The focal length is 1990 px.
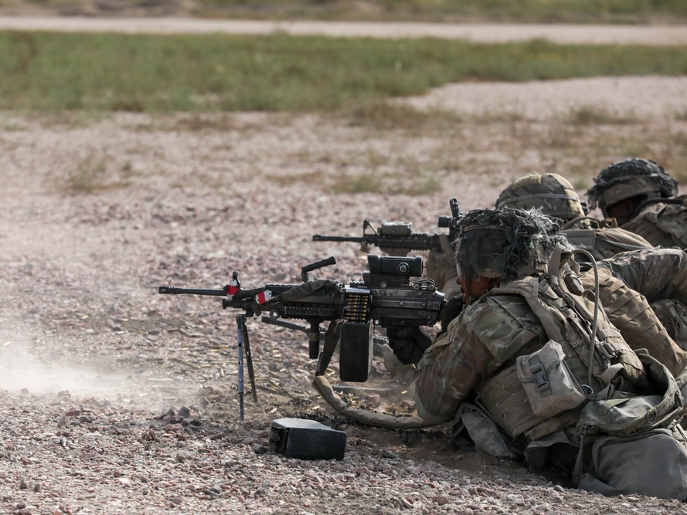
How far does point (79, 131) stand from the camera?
98.1ft

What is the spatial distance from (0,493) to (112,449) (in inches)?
49.8

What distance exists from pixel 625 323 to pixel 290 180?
14.8m

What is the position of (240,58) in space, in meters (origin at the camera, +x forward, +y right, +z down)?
(45.73, -2.36, -4.59)

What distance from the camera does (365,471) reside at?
8493mm

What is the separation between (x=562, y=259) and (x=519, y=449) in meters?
0.87

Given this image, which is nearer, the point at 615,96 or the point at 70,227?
the point at 70,227

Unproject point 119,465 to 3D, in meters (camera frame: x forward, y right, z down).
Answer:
(8.34, -0.94, 0.87)

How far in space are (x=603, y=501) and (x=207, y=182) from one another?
15915mm

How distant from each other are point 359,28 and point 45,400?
193 ft

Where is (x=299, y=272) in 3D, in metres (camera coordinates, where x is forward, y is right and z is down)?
(15.40, -0.34, 0.12)

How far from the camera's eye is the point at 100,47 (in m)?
49.2

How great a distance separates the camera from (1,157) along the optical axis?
25559 mm

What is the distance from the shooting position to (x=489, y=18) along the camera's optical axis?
258 ft

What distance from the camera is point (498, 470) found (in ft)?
28.4

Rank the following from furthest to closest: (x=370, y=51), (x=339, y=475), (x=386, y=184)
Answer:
(x=370, y=51) → (x=386, y=184) → (x=339, y=475)

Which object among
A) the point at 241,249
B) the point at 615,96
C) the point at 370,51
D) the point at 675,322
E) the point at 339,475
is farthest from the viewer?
the point at 370,51

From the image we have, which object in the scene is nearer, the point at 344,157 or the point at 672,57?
the point at 344,157

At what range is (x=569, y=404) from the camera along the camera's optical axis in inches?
314

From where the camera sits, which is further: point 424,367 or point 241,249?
point 241,249

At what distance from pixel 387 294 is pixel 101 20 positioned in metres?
62.4

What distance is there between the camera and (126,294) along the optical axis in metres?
14.1

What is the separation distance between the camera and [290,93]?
36587 millimetres
